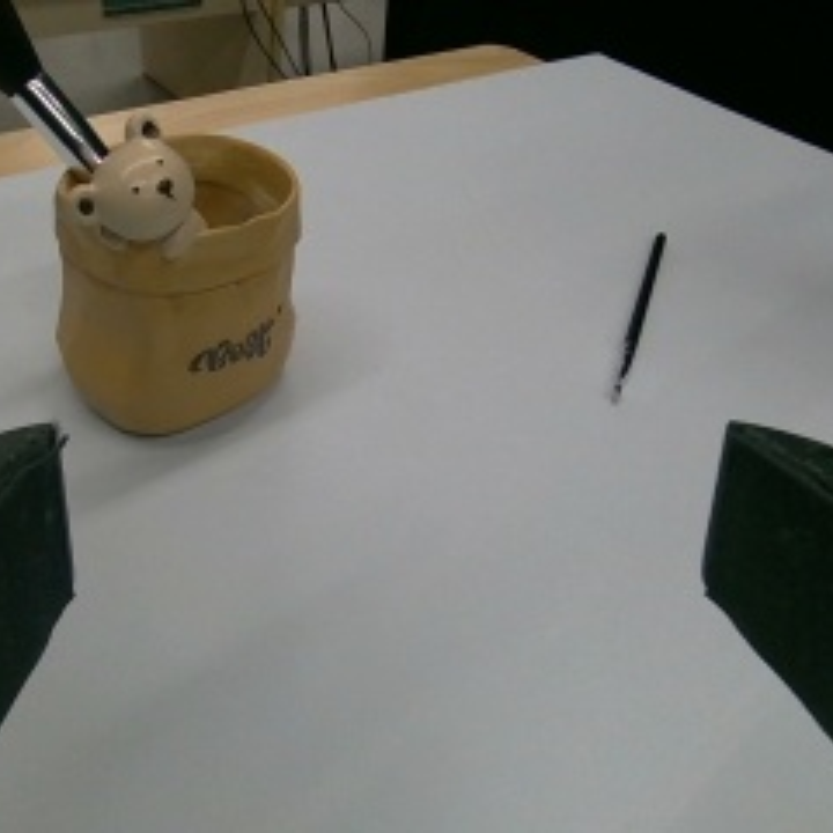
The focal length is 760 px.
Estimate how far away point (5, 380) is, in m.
0.280
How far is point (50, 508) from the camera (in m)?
0.089
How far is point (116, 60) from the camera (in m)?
2.137
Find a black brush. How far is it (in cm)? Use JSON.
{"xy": [5, 67], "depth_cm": 21.6}
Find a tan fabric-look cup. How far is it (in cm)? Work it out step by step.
Location: (171, 324)
Opposite edges: (64, 284), (289, 284)
Size in pixels = 289 − 64 = 225 px
Physical size ≈ 7.3 cm
Distance = focal length × physical size / size in pixels = 760 × 7.3 / 225 = 24.7 cm
